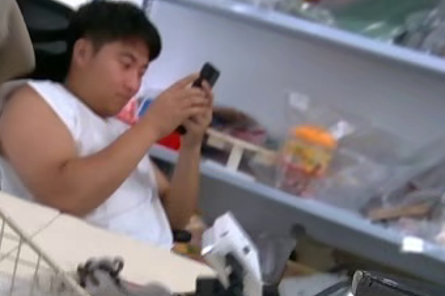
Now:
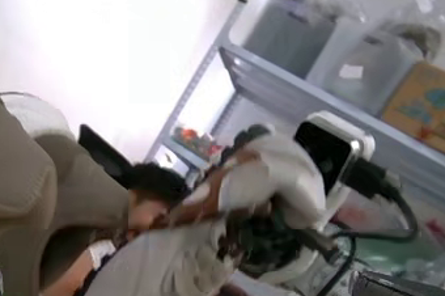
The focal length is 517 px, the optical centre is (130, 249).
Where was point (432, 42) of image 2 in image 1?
out of view
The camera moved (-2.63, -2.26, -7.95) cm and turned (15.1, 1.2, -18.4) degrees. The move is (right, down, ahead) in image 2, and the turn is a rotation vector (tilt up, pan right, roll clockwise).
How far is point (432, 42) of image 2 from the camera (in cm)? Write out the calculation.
Match in image 1: out of view, so can't triangulate
Estimated depth ~ 148.5 cm
